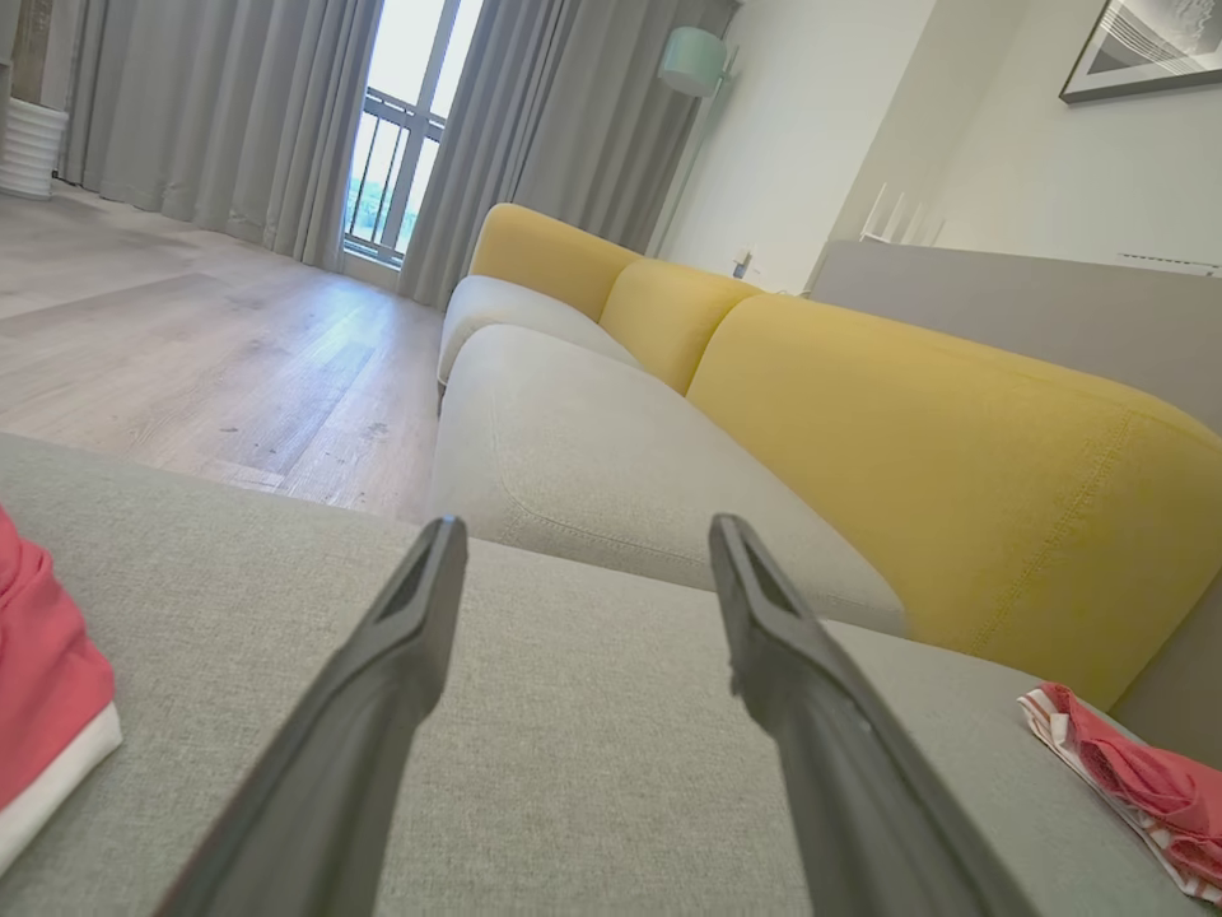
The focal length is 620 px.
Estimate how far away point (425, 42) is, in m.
3.181
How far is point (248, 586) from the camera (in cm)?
29.1
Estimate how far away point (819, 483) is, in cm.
106.8
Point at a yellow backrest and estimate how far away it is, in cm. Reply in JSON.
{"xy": [1032, 494], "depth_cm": 71.7}
